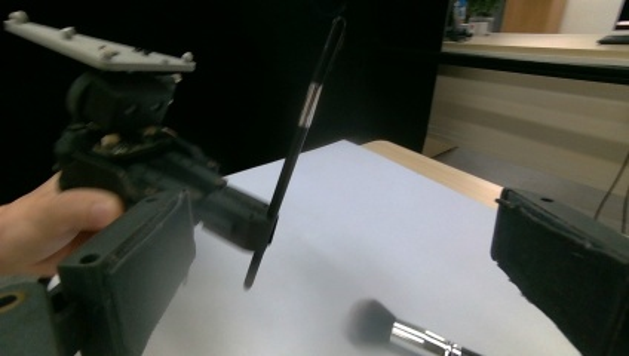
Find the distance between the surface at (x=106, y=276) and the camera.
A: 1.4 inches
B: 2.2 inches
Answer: B
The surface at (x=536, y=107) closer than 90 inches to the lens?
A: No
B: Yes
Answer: B
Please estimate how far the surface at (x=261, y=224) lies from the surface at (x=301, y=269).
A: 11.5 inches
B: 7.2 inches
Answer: B
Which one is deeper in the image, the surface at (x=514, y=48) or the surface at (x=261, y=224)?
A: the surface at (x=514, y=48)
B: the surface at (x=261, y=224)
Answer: A
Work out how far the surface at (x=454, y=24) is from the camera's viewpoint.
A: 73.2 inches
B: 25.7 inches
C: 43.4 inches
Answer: A
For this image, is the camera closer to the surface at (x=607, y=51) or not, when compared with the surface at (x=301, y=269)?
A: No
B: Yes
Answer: A
